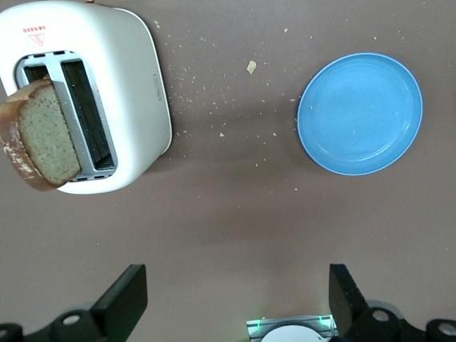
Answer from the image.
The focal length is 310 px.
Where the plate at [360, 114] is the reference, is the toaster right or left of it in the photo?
Left.
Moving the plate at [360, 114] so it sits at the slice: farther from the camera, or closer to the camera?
Closer.
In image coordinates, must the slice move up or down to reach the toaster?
Up.
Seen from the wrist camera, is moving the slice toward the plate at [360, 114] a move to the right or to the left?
Right.
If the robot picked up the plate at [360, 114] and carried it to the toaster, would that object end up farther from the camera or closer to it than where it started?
Closer.
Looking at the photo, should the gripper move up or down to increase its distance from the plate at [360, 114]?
Down.
